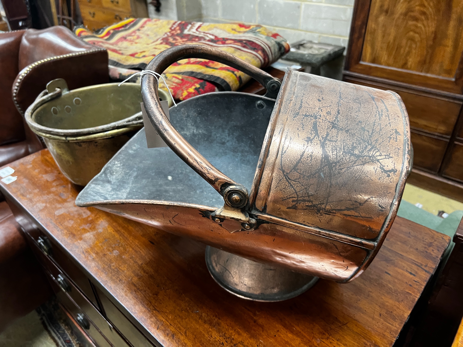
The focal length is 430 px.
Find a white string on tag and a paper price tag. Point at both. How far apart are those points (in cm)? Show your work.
White string on tag: pixel (155, 76), depth: about 56.3 cm
Paper price tag: pixel (151, 129), depth: about 64.2 cm
Gap across the image: about 6.5 cm
Depth gap = 64.2 - 56.3 = 7.9 cm
Straight-line distance = sqrt(gap across the image^2 + depth gap^2) = sqrt(6.5^2 + 7.9^2) = 10.2 cm
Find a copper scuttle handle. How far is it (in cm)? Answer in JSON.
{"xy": [177, 140], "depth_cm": 50.1}
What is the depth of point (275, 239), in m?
0.52
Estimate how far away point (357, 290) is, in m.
0.65
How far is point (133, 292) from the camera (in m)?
0.65
